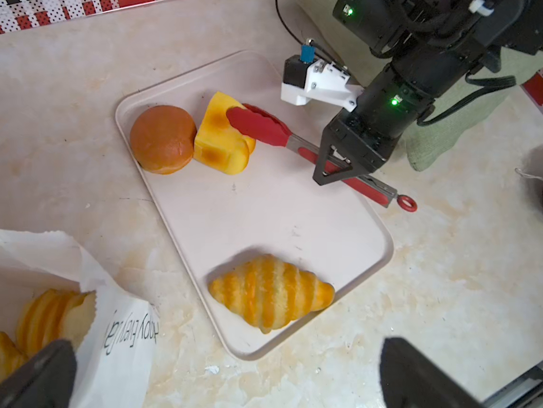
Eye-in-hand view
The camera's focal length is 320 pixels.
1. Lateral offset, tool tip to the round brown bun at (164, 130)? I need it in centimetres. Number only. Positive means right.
-8.0
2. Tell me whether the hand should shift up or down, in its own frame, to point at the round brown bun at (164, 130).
down
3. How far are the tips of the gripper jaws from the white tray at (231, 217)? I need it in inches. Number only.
13.6
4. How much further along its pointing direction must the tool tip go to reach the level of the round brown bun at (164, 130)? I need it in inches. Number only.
13.6
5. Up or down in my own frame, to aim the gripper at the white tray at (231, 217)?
down
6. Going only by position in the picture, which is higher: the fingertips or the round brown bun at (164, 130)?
the round brown bun at (164, 130)
